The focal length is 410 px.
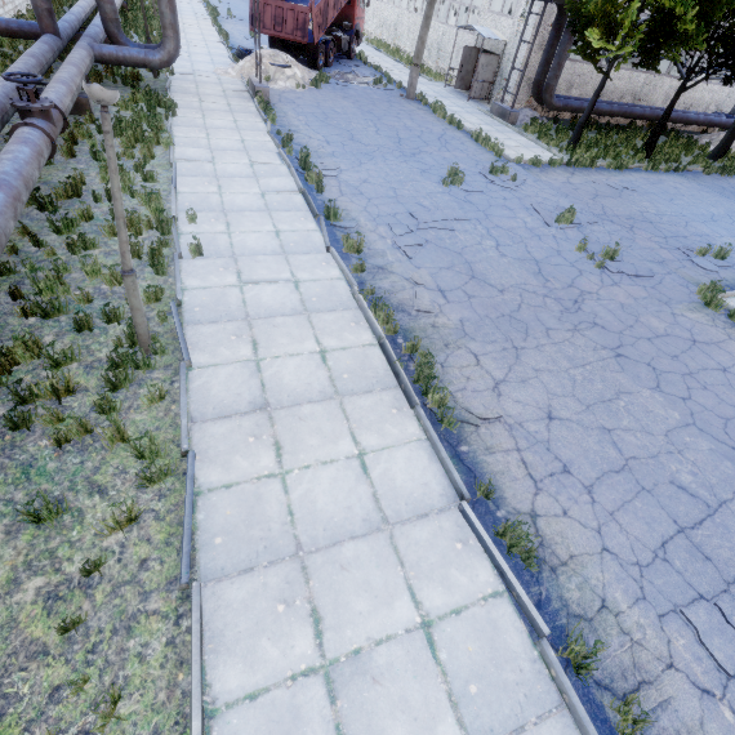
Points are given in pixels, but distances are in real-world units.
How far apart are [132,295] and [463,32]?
94.2 feet

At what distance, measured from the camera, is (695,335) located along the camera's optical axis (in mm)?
8571

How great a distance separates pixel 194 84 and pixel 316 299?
599 inches

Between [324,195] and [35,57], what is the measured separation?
9.41 meters

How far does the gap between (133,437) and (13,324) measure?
116 inches

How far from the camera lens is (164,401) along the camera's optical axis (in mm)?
5613

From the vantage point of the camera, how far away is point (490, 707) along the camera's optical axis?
375 cm

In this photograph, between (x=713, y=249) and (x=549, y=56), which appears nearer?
(x=713, y=249)

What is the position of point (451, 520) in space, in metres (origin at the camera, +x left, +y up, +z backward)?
(-1.01, -1.81, -4.95)

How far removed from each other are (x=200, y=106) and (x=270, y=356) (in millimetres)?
13381

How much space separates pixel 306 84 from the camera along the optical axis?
19.6 m

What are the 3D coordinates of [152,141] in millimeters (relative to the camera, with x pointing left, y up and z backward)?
(6010, 6379, -11605)

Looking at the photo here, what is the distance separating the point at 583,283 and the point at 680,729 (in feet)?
26.7

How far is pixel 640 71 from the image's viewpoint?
2290cm

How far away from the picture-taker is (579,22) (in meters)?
15.8

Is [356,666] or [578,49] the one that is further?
[578,49]

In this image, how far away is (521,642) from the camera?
4.13 metres

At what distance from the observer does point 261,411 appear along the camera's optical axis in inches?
224

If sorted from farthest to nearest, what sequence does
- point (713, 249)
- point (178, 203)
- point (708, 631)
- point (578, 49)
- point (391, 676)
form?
point (578, 49)
point (713, 249)
point (178, 203)
point (708, 631)
point (391, 676)

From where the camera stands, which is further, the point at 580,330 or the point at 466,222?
the point at 466,222

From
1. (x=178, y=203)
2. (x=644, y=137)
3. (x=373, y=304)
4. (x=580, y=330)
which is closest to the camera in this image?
(x=373, y=304)

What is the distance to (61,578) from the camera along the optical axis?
4.06m

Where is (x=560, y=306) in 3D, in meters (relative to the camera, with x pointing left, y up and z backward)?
(-4.15, 1.33, -8.66)
